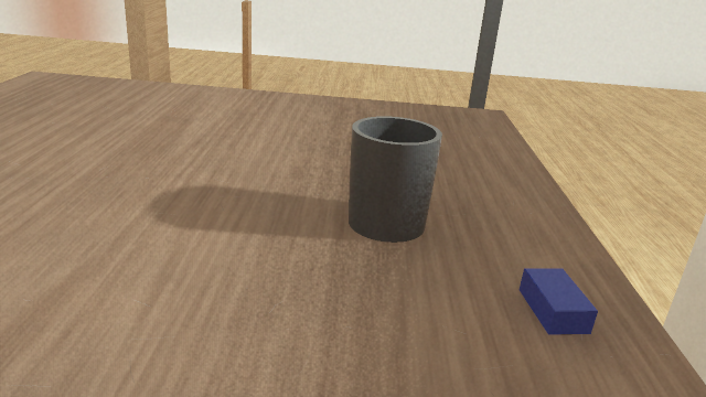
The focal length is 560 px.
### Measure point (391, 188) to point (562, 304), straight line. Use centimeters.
13.8

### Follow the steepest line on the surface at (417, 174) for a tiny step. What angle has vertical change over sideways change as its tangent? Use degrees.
88

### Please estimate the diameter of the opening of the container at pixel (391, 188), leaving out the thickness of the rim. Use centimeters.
5.8

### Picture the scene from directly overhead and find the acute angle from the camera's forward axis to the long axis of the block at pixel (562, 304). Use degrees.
8

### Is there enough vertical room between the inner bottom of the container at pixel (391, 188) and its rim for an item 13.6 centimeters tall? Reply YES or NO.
NO

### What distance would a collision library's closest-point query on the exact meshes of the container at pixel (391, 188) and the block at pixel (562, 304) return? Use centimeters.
8.8

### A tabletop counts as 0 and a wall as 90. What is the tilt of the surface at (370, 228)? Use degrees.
87

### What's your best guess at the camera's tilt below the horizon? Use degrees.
25

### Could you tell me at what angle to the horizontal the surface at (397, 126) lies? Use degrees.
89

